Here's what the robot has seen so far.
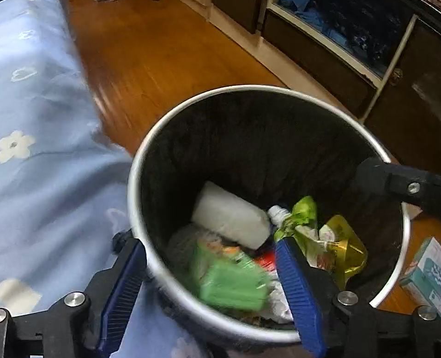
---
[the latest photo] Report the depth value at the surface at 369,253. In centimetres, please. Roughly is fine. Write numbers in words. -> twenty centimetres
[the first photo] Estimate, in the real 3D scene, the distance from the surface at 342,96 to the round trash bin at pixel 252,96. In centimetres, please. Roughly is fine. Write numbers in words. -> eighty-three centimetres
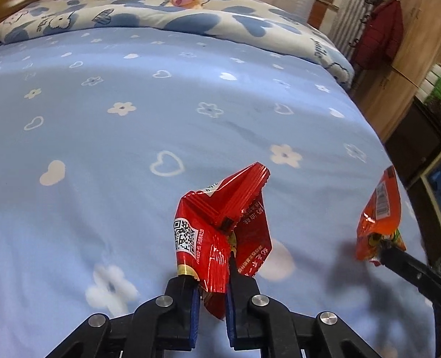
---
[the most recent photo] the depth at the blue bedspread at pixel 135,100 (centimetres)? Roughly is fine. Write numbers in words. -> thirty centimetres
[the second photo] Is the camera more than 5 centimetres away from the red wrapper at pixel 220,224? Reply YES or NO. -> YES
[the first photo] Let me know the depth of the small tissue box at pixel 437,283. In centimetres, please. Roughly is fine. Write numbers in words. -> sixty-seven centimetres
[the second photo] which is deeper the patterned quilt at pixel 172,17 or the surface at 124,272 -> the patterned quilt at pixel 172,17
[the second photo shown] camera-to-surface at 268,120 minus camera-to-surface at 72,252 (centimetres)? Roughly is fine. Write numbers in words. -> eighteen centimetres
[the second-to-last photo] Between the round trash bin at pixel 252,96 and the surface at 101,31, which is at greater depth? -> the surface at 101,31
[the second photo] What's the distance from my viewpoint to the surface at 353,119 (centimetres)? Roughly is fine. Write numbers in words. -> thirty-nine centimetres
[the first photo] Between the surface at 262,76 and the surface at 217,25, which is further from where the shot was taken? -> the surface at 217,25
